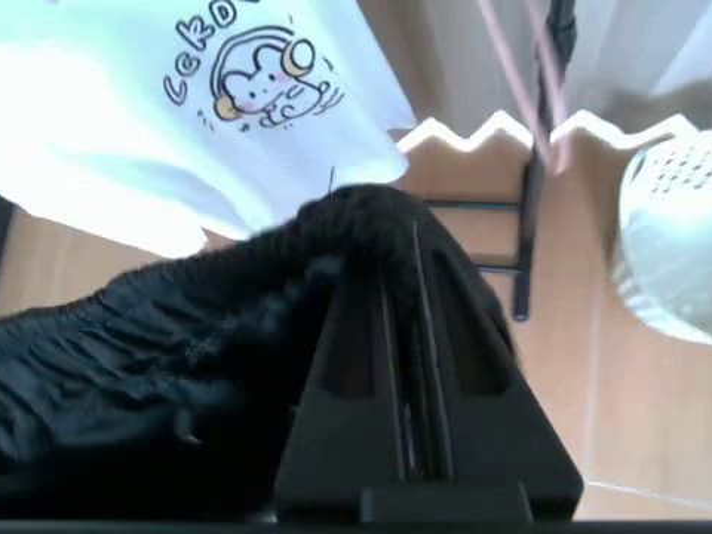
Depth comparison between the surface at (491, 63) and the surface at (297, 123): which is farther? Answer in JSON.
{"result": "surface at (491, 63)"}
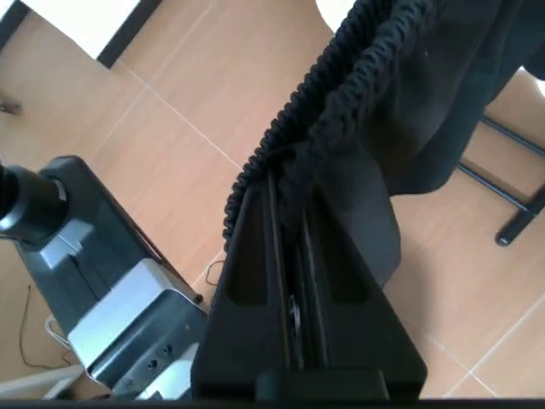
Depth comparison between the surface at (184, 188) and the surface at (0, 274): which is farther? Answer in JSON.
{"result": "surface at (0, 274)"}
